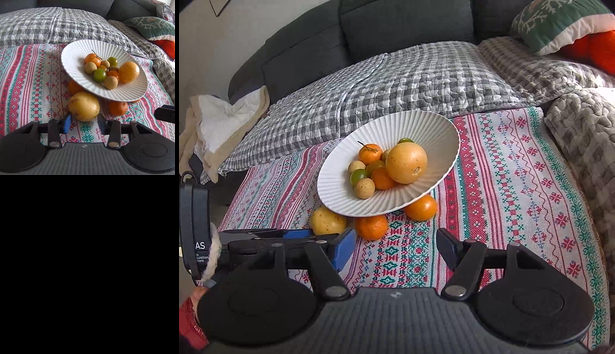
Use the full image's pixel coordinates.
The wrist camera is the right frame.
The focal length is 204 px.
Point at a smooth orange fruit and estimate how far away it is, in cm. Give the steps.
Position in the image: (420, 207)
Endpoints: (409, 218), (436, 201)
Apparent size = sqrt((436 - 409)^2 + (218 - 201)^2) = 32 px
Physical size: about 3.6 cm
Depth = focal length * physical size / apparent size = 204 * 3.6 / 32 = 22.9 cm
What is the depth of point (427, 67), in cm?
41.4
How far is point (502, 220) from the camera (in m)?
0.19
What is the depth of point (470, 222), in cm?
20.0
